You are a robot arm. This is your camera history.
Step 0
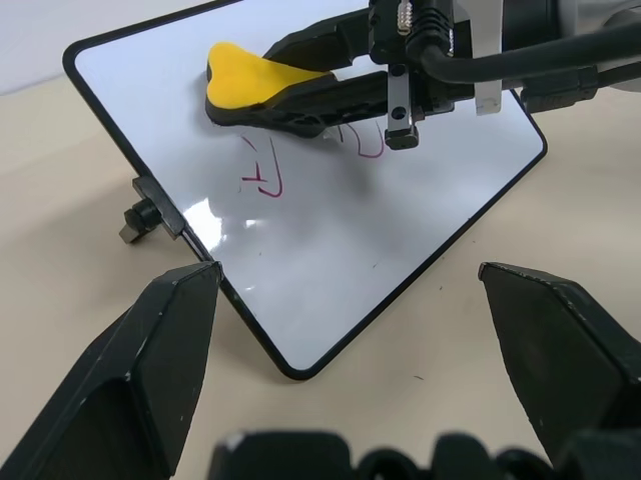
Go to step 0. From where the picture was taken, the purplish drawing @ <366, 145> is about 240 mm away.
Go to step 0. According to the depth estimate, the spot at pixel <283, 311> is 199 mm from the camera.
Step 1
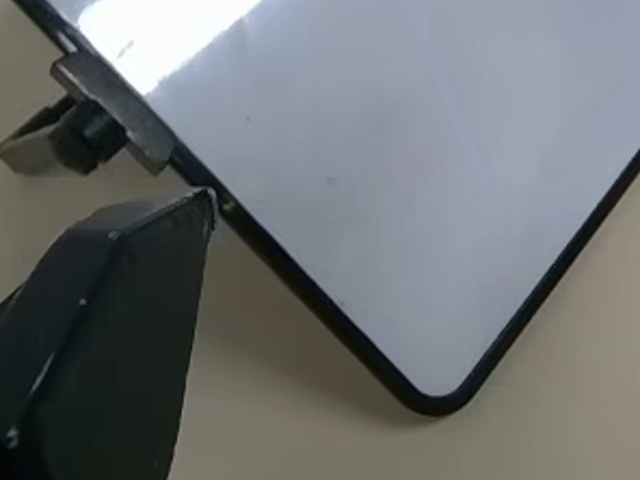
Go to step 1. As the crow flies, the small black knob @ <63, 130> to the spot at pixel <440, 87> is 95 mm.
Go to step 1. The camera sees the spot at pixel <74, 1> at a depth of 187 mm.
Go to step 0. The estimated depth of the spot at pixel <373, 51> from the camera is 162 mm.
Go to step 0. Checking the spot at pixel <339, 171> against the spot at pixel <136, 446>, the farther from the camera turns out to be the spot at pixel <339, 171>.
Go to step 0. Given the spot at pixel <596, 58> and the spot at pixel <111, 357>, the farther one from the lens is the spot at pixel <596, 58>.
